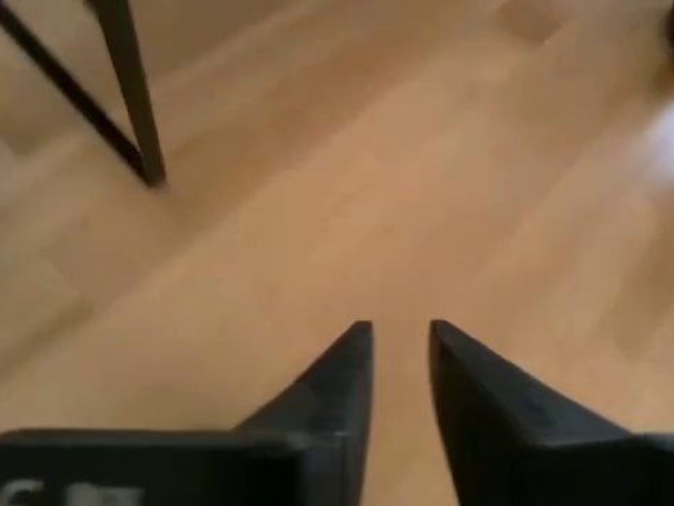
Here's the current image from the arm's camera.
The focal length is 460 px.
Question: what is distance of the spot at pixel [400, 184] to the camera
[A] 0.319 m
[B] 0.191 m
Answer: A

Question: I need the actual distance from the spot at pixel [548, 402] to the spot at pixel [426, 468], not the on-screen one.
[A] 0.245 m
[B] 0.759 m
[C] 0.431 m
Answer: A

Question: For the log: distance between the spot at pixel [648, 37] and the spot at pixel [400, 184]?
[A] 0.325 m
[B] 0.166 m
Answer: A

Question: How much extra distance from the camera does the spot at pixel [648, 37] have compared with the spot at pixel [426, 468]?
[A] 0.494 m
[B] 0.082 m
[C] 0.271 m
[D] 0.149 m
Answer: D

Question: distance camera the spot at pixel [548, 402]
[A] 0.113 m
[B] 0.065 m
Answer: B

